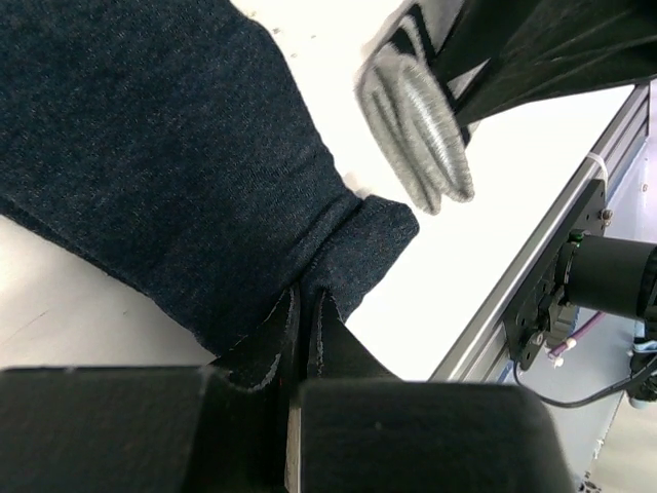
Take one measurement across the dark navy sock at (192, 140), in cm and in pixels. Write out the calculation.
True size ≈ 8.4 cm
Endpoints: (106, 271), (265, 30)
Apparent size = √((265 - 106)² + (271 - 30)²) = 289 px
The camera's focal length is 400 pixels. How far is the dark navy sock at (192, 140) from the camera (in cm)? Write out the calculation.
Depth = focal length · true size / apparent size = 400 · 8.4 / 289 = 11.6 cm
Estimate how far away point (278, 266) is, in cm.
13.7
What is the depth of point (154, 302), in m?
0.118
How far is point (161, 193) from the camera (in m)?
0.110
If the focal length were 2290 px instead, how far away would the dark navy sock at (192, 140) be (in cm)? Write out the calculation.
Depth = focal length · true size / apparent size = 2290 · 8.4 / 289 = 66.6 cm
